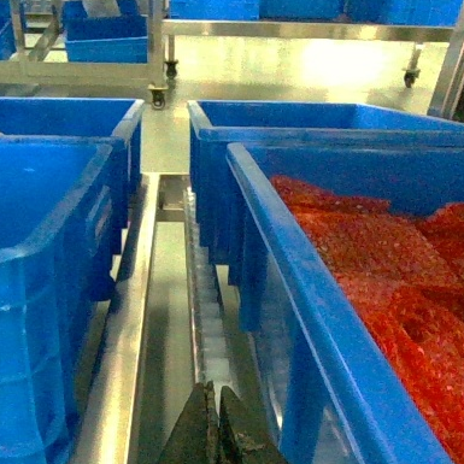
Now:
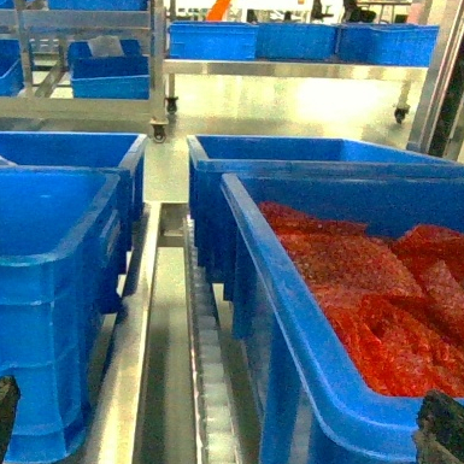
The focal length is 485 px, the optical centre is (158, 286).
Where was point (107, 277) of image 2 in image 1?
[98, 262]
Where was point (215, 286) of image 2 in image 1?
[218, 267]
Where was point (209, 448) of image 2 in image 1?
hidden
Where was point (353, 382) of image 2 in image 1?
[431, 455]
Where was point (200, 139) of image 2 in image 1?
[202, 104]
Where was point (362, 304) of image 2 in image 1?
[392, 298]
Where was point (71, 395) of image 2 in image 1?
[54, 409]
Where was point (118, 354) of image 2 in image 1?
[112, 350]
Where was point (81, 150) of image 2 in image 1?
[73, 117]
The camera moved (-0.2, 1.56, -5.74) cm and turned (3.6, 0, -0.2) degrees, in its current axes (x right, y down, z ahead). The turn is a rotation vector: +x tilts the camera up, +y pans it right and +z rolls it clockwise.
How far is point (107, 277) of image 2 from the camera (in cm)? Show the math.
In image 1: (98, 262)
Lens distortion: small
Without the rotation = (98, 262) rotated by (-3.6, 0, 0.2) degrees = (98, 292)
Parallax in y = 292 - 277 = 15 px
Pixels from centre = 292 - 286 = 6 px
Depth = (focal length * move down - pixels from centre * move ahead) / parallax = (485 * 1.56 - 6 * (-5.74)) / 15 = (756.6 - (-34.44)) / 15 = 791.04 / 15 = 52.7 cm
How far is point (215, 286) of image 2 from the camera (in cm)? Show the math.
In image 1: (218, 267)
Lens distortion: small
Without the rotation = (218, 267) rotated by (-3.6, 0, 0.2) degrees = (218, 298)
Parallax in y = 298 - 286 = 12 px
Pixels from centre = 298 - 286 = 12 px
Depth = (focal length * move down - pixels from centre * move ahead) / parallax = (485 * 1.56 - 12 * (-5.74)) / 12 = (756.6 - (-68.88)) / 12 = 825.48 / 12 = 68.8 cm
